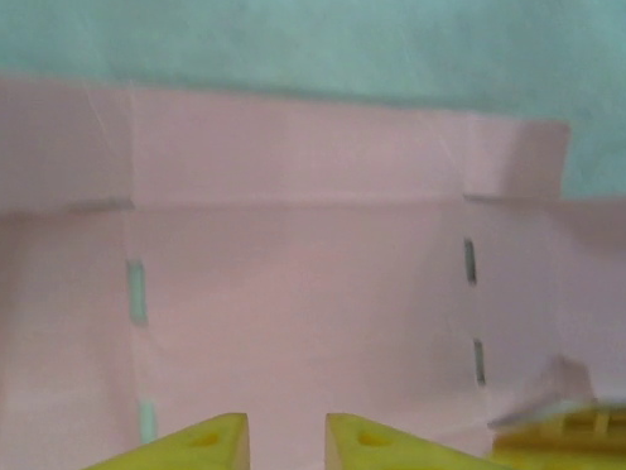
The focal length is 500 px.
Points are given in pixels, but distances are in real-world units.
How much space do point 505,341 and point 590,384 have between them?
0.07m

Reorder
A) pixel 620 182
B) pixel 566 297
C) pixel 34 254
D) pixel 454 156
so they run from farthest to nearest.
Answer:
pixel 620 182
pixel 566 297
pixel 454 156
pixel 34 254

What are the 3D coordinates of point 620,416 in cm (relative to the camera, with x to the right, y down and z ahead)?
(10.0, 5.9, 16.4)

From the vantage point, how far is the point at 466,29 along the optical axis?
24.3cm

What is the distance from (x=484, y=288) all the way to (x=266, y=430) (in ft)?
0.39

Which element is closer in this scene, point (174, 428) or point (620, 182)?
point (174, 428)

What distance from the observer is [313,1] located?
202 millimetres

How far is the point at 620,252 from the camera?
285 millimetres

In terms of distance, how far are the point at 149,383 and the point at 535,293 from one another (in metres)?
0.19

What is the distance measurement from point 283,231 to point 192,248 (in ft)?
0.12

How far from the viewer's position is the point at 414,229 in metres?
0.21

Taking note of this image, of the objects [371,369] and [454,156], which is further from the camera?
[454,156]

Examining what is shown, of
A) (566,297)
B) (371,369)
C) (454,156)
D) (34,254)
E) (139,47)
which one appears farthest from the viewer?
(566,297)

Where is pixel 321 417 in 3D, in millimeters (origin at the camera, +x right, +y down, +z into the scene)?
(3, 69, 184)

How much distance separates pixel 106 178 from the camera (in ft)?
0.51

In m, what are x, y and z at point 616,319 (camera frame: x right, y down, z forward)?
(0.166, 0.046, 0.278)

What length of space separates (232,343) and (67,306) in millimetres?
55

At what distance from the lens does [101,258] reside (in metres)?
0.15

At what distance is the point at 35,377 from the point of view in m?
0.14

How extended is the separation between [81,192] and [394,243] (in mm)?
122

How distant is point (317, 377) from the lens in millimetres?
186

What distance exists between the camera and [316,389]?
18.5 centimetres

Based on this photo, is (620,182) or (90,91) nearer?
(90,91)
